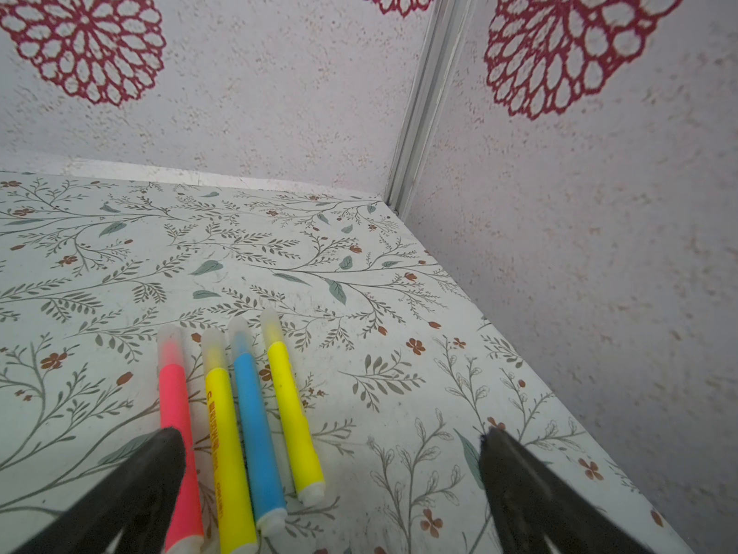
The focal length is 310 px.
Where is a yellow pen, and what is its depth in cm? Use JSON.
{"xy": [307, 474], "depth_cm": 16.3}
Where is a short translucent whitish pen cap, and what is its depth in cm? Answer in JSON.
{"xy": [212, 337], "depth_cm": 22.9}
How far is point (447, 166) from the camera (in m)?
0.475
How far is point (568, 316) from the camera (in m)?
0.310
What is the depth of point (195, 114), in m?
0.447
